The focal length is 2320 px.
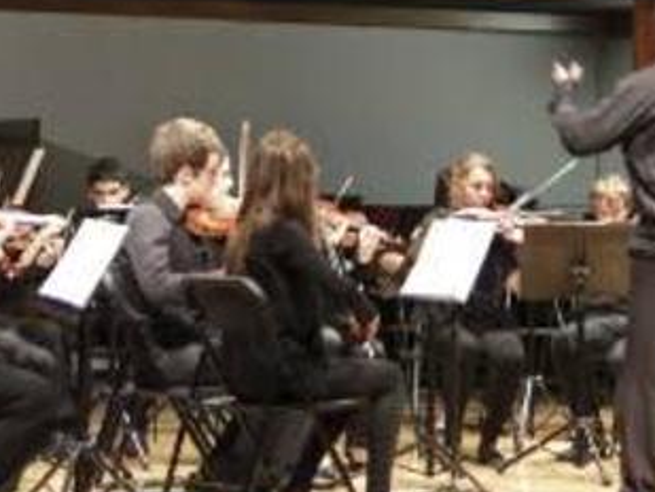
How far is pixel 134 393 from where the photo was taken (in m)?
8.07

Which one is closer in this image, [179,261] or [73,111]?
[179,261]

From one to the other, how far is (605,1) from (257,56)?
247cm

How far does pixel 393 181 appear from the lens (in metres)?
15.0

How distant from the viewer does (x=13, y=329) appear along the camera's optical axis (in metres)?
8.98

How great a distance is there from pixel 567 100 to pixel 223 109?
7028 mm

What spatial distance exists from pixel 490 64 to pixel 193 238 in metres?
6.47

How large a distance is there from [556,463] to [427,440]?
0.94m

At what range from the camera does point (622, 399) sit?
24.9 ft

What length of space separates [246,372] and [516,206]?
2914 mm

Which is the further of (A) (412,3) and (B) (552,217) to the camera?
(A) (412,3)

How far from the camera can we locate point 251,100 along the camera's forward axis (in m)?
14.5

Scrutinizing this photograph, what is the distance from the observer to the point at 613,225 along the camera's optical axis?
884cm

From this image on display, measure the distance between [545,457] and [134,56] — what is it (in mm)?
5238

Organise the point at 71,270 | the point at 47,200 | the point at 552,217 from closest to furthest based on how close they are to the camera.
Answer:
the point at 71,270, the point at 552,217, the point at 47,200

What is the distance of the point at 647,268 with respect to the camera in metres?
7.54

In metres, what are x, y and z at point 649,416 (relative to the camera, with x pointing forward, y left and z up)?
(7.55, -1.05, -0.55)

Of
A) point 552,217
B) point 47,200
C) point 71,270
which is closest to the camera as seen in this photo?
point 71,270

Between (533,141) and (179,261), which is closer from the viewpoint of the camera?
(179,261)

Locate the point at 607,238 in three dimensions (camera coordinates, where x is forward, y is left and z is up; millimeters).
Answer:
(8848, -1070, 28)

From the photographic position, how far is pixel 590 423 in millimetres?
9888

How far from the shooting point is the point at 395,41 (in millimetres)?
14878

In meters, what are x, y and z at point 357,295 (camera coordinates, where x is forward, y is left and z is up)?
(7.71, -0.10, -0.17)
